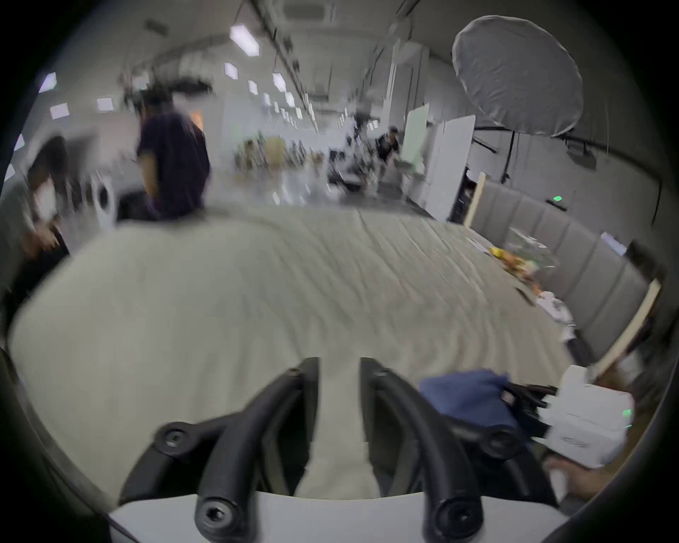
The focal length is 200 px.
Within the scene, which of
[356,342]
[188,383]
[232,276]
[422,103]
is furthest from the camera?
[422,103]

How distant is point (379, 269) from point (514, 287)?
54.1 cm

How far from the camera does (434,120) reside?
9.613ft

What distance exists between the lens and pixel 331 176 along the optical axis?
3758mm

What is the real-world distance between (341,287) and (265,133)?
285.09 inches

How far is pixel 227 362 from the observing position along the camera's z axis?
0.233 metres

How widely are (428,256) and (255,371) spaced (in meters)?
0.603

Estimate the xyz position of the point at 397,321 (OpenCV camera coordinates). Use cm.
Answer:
(10.8, 9.1, 36.0)

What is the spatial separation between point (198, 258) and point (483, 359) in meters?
0.679

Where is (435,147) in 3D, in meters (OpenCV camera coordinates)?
(1.725, -2.245, 2.911)

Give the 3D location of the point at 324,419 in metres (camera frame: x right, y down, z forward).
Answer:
(-0.018, 0.175, 0.197)

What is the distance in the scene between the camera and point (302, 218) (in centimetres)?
76.2

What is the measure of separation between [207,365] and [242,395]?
0.070m

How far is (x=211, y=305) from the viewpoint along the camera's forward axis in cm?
31.4

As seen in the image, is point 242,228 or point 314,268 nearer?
point 314,268

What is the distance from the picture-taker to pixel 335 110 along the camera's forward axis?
5.281 metres

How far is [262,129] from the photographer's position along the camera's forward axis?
5.293 meters

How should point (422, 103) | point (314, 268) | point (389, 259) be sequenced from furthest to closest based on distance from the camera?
1. point (422, 103)
2. point (389, 259)
3. point (314, 268)

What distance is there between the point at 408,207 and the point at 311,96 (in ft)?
17.184

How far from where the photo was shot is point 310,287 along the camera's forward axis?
403 mm

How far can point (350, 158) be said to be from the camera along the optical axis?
3563 mm

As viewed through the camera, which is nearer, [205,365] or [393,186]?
[205,365]
